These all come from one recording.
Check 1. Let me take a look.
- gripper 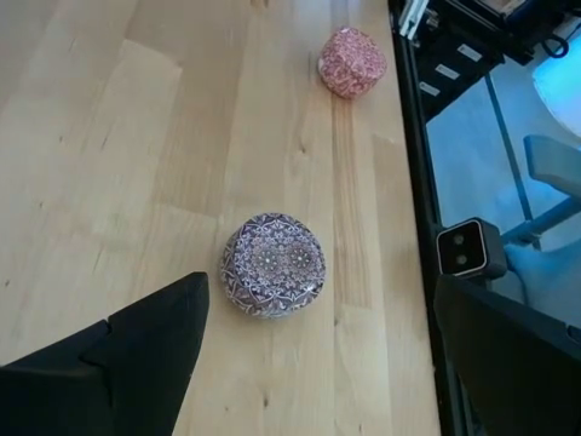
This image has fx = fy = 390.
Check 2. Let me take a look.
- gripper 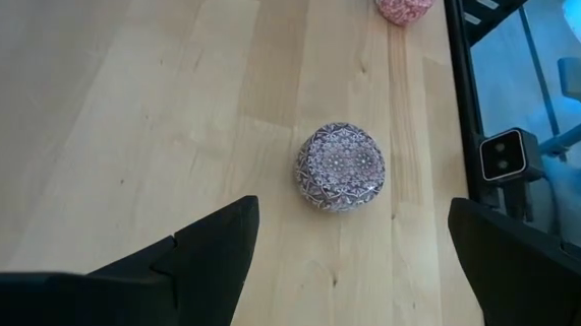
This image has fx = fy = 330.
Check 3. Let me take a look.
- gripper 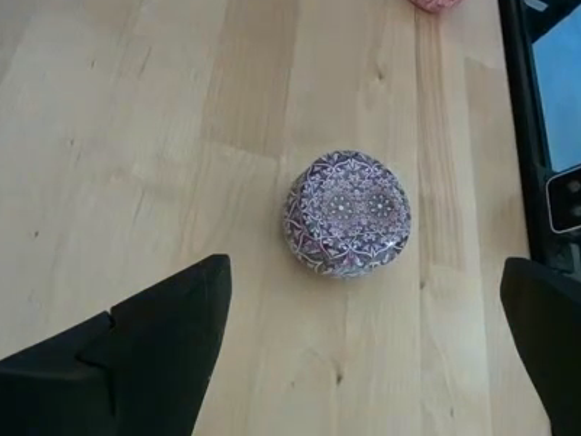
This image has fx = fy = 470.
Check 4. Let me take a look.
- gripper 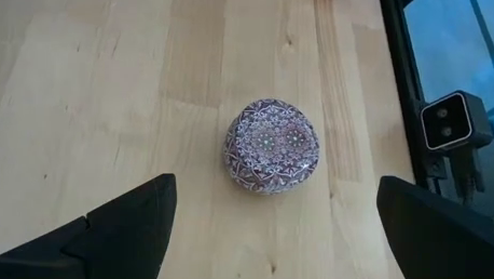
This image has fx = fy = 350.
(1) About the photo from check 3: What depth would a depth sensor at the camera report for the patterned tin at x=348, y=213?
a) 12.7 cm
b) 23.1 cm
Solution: b) 23.1 cm
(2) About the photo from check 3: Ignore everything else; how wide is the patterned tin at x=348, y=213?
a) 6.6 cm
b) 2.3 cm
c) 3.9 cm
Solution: a) 6.6 cm
